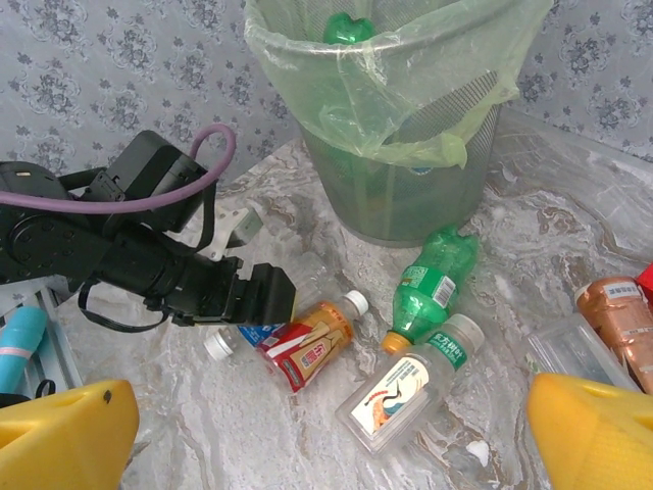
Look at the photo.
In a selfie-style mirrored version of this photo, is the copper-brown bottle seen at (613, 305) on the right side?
no
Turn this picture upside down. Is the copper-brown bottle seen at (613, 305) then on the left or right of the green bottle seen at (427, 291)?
left
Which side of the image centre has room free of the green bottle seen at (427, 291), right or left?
left
